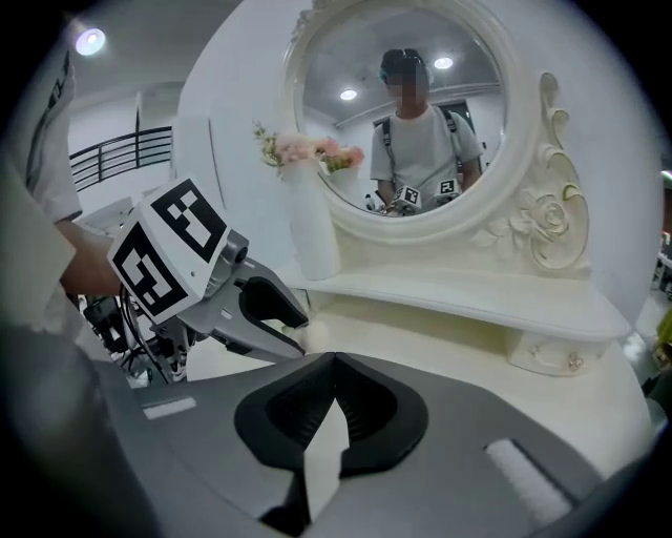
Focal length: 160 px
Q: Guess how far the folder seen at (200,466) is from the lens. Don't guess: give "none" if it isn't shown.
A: none
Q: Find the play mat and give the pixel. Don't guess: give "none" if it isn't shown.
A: none
